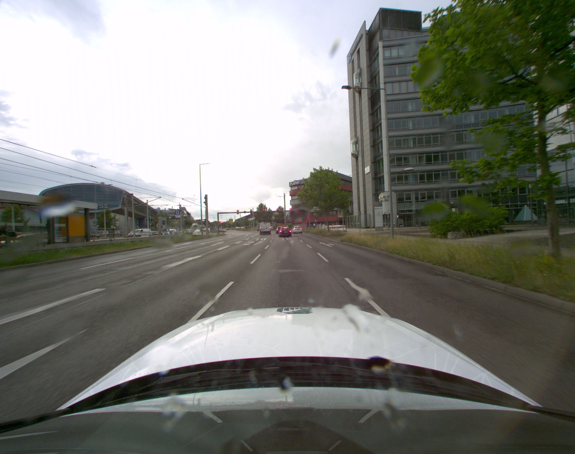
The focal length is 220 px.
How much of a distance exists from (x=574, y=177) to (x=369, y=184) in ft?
110

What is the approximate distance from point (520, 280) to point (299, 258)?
710cm

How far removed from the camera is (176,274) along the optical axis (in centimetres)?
703

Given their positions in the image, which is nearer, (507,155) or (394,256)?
(507,155)

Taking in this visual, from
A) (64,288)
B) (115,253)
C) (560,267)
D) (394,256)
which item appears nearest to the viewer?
(560,267)

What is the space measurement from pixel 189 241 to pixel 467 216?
27277mm

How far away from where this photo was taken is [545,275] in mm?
4768

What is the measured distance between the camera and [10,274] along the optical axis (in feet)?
25.1

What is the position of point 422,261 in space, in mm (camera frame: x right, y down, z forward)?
(4955, 1344, 8122)

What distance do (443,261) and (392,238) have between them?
318 inches

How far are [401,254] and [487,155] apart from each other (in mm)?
4824

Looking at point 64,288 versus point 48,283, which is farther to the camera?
point 48,283

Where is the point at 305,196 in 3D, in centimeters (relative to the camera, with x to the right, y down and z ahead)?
(204, -416, 3077)

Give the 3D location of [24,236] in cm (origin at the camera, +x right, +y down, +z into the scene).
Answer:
(-1402, 56, 1131)

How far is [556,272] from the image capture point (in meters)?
4.86

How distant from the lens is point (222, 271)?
7.38m

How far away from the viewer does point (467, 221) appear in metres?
17.4

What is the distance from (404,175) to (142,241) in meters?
42.4

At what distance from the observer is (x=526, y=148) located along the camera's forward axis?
18.4 feet

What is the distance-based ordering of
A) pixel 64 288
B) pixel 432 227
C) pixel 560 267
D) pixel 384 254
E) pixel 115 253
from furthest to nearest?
1. pixel 432 227
2. pixel 115 253
3. pixel 384 254
4. pixel 64 288
5. pixel 560 267

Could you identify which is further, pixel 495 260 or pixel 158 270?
pixel 158 270

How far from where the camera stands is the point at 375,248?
509 inches

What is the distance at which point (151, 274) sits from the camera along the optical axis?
23.4ft
